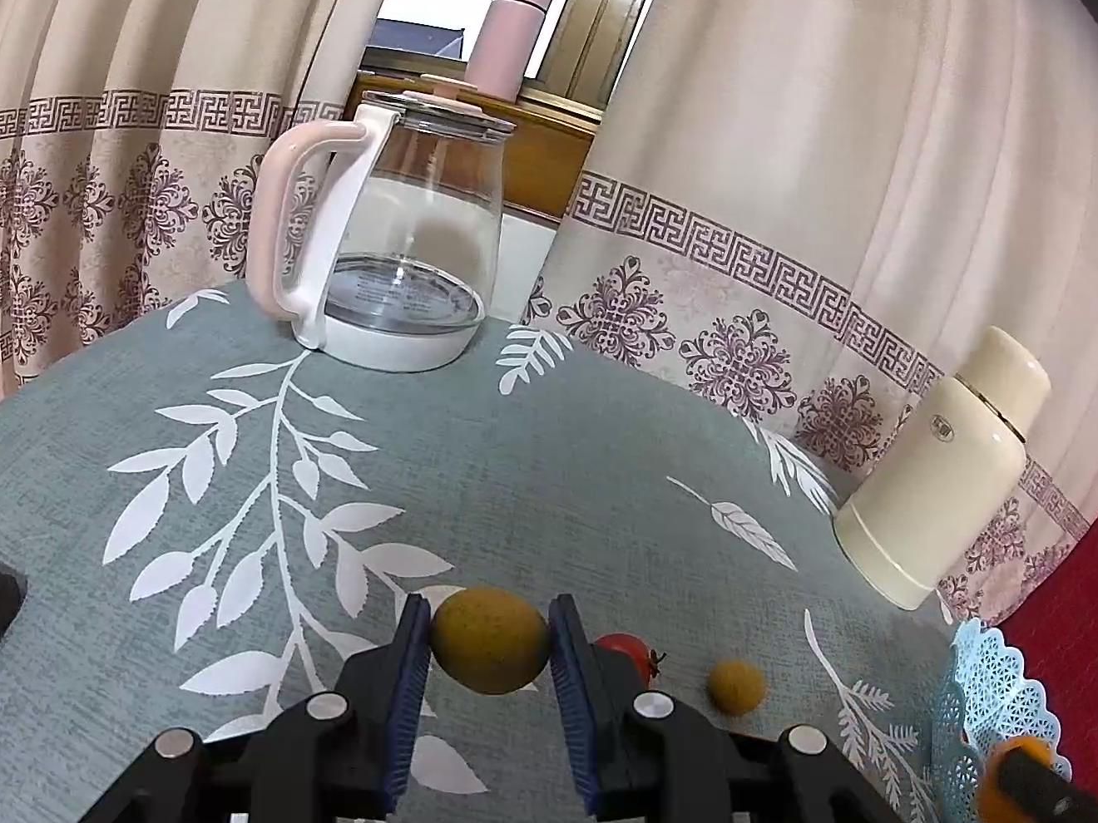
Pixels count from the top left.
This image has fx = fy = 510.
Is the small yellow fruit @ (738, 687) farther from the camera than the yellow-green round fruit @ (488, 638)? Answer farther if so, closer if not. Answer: Farther.
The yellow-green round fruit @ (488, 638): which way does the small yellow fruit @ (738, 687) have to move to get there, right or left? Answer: Left.
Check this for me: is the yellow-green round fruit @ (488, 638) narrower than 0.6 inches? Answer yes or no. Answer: No.
